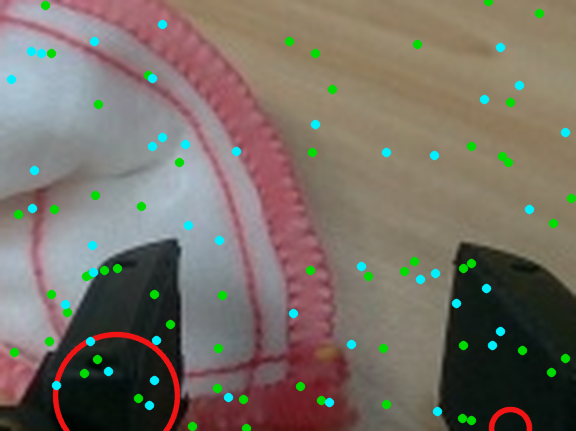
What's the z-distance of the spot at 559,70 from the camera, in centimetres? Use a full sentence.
The spot at 559,70 has a depth from the camera of 15.6 centimeters.
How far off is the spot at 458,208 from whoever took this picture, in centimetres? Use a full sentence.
Looking through the camera, the spot at 458,208 is about 14.1 centimeters away.
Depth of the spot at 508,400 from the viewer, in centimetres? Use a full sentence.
The camera sees the spot at 508,400 at a depth of 8.2 centimeters.
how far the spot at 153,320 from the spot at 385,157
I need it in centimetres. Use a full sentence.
The actual distance between the spot at 153,320 and the spot at 385,157 is close to 7.6 centimeters.
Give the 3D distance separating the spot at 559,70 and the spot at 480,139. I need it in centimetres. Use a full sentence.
A straight line from the spot at 559,70 to the spot at 480,139 would be 2.3 centimeters long.
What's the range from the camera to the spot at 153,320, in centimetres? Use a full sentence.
From the viewpoint of this photo, the spot at 153,320 is 8.2 centimeters away.
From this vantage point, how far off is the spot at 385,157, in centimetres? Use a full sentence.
Relative to the camera, the spot at 385,157 sits at a depth of 14.8 centimeters.
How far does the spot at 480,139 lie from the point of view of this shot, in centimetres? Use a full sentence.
The distance between the lens and the spot at 480,139 is 14.9 centimeters.
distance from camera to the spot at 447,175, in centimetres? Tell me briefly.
The spot at 447,175 is at a depth of 14.5 centimeters.
